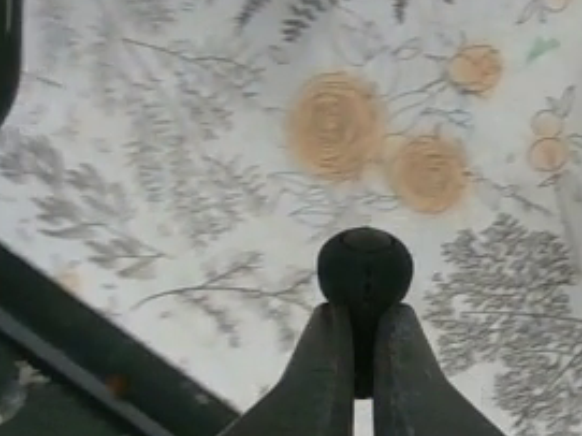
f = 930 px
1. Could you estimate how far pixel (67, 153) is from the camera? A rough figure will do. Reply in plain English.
Seen from the camera, pixel (67, 153) lies at a depth of 0.40 m.
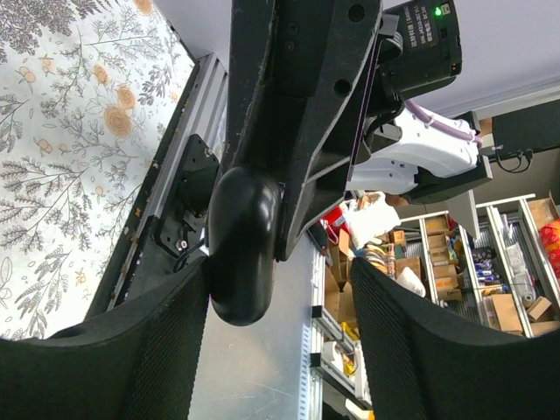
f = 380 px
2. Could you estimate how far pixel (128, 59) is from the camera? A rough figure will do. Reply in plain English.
Seen from the camera, pixel (128, 59) lies at a depth of 0.49 m.
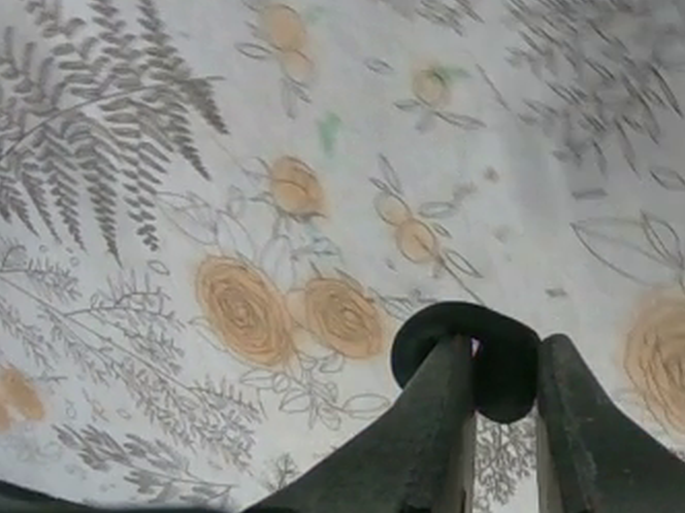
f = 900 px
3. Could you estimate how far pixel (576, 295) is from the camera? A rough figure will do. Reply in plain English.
Seen from the camera, pixel (576, 295) lies at a depth of 0.20 m.
